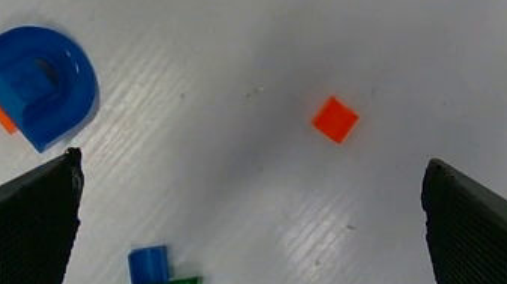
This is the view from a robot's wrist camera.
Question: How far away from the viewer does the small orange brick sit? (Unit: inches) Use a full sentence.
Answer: The small orange brick appears at a camera distance of 10.7 in.

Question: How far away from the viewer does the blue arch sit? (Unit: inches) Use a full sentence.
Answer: The blue arch appears at a camera distance of 9.5 in.

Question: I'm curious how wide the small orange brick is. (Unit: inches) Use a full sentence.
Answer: Width-wise, the small orange brick comes in at 0.7 in.

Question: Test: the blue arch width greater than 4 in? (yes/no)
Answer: No.

